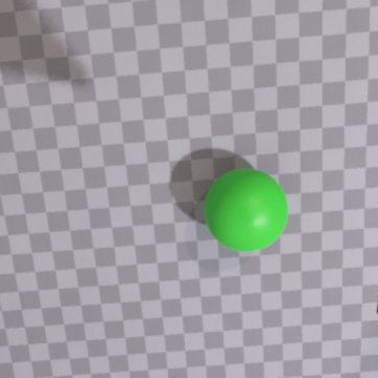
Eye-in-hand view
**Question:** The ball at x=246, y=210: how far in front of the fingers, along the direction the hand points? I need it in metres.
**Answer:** 0.100 m

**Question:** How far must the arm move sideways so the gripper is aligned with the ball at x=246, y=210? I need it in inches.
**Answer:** Right by 1.3 in

